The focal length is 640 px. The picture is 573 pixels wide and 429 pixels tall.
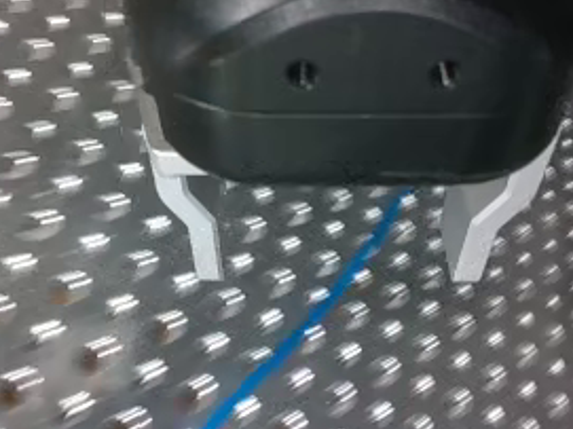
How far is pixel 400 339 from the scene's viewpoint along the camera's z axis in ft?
0.693

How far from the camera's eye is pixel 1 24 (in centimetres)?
20.5

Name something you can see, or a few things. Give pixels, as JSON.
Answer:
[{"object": "blue cable", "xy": [294, 339]}]

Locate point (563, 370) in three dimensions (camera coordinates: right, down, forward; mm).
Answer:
(103, 58, 237)

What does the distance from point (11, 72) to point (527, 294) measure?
0.653ft

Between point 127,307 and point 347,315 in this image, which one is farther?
point 347,315

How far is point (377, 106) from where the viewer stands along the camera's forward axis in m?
0.081

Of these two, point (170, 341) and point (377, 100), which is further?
point (170, 341)

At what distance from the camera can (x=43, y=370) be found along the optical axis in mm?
158

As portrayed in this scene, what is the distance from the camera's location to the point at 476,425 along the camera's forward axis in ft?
0.679

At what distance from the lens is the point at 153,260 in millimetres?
186

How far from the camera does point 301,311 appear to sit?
0.200 m

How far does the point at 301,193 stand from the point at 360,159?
13.6 centimetres

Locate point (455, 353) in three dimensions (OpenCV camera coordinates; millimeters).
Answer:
(58, 48, 218)

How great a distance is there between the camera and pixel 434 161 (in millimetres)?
89

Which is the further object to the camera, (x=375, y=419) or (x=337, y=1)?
(x=375, y=419)

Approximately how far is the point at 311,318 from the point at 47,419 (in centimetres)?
8.2

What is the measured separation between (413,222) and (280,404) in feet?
0.310
